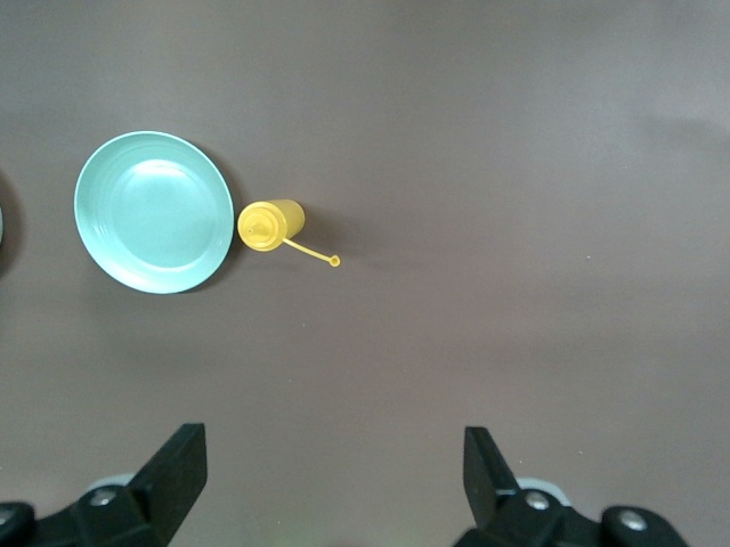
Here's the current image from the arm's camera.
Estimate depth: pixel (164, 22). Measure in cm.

52 centimetres

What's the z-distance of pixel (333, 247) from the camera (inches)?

22 inches

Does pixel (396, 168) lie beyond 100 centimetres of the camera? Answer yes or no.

No

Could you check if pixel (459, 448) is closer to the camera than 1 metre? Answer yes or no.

Yes

